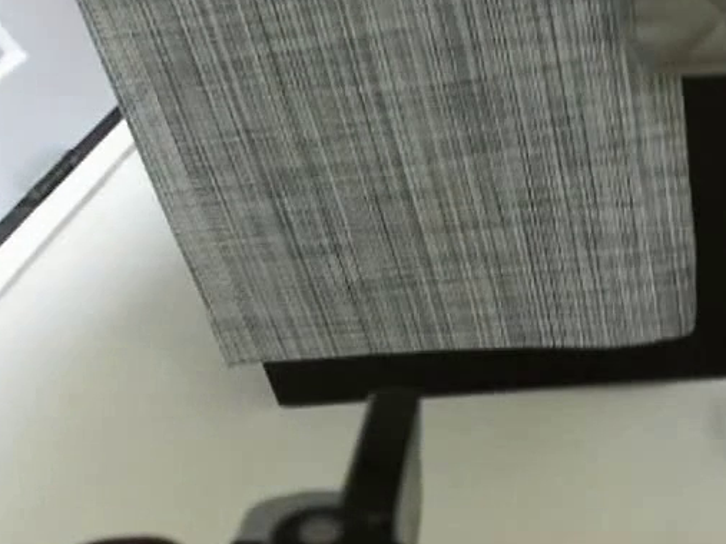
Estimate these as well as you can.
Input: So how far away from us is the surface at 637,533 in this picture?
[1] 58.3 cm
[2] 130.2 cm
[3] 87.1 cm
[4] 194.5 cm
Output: [1] 58.3 cm
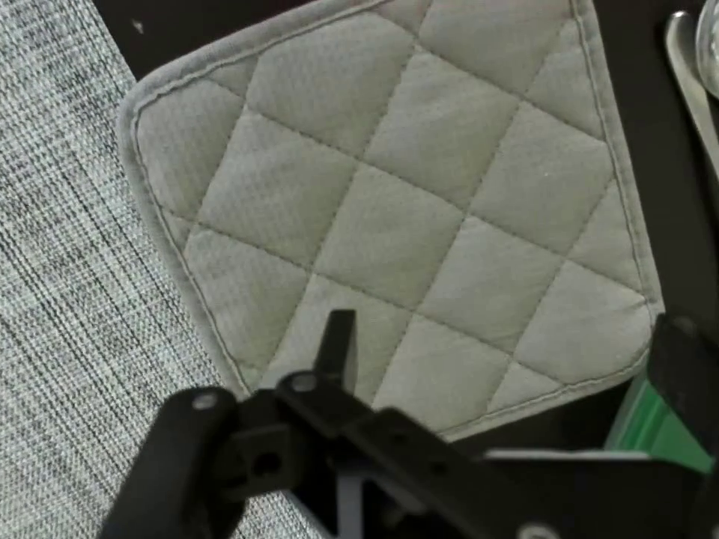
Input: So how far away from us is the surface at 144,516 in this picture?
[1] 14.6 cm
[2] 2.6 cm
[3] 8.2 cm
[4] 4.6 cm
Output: [3] 8.2 cm
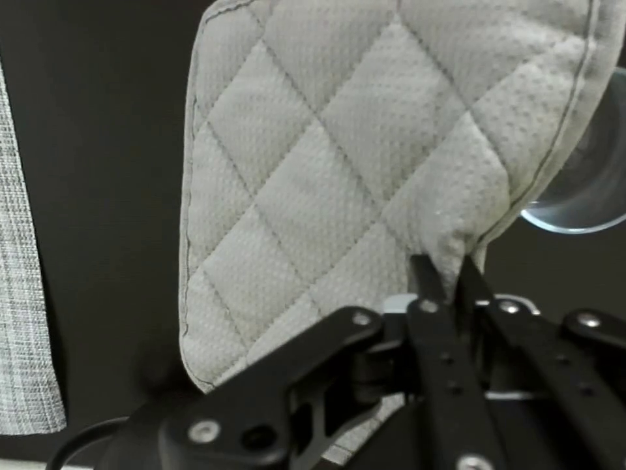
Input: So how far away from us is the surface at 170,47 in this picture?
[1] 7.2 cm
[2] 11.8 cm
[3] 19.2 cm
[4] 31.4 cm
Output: [4] 31.4 cm
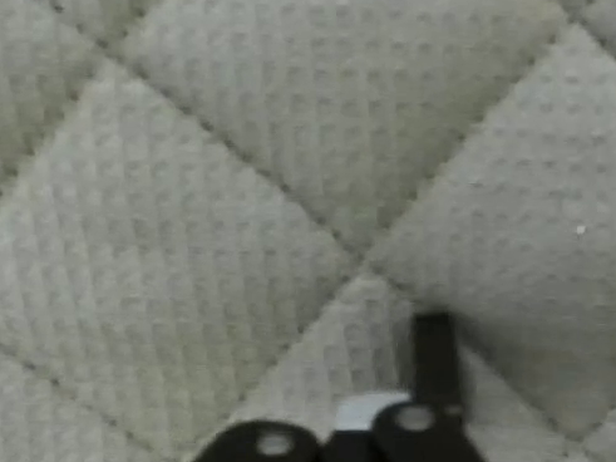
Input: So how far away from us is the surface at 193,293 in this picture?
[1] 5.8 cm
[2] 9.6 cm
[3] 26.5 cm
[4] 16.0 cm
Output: [4] 16.0 cm
